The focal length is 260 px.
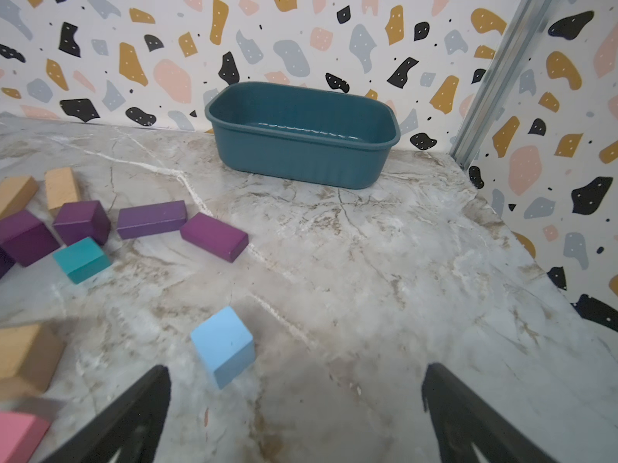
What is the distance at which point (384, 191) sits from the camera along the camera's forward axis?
0.354 m

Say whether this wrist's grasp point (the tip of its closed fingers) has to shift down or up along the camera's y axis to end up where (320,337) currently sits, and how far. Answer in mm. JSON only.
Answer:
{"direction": "down", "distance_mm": 26}

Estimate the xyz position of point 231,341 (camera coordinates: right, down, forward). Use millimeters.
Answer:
(-49, 64, 160)

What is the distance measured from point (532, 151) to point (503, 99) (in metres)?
0.103

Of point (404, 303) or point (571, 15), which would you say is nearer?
point (404, 303)

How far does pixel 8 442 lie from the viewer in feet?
0.414

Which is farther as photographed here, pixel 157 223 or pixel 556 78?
pixel 556 78

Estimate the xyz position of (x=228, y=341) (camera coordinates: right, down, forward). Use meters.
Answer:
(-0.050, 0.064, 0.160)

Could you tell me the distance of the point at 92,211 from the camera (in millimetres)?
228

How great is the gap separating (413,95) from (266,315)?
0.412m

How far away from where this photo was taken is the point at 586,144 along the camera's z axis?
309mm

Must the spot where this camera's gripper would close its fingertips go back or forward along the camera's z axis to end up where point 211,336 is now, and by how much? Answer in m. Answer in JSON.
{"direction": "forward", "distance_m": 0.066}

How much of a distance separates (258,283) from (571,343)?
26.4 cm

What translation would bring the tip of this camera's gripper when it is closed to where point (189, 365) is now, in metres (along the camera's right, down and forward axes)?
(-0.079, 0.035, 0.080)

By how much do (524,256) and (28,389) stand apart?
0.428 m

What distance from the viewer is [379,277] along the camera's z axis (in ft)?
0.819

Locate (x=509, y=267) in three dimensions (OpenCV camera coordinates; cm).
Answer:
(20.6, 3.4, 27.9)

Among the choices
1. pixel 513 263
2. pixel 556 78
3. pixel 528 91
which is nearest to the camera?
pixel 513 263

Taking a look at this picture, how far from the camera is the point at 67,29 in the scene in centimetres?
35.7

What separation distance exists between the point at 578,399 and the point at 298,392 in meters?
0.199

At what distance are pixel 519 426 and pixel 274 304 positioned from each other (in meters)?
0.182

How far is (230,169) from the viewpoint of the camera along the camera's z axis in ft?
1.148

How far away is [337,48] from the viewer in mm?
392

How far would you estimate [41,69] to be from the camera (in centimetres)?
38.5

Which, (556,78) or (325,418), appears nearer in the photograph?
(325,418)

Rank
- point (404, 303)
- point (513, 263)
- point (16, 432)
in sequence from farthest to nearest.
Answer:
point (513, 263) > point (404, 303) > point (16, 432)

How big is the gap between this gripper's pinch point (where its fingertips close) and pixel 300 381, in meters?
0.093
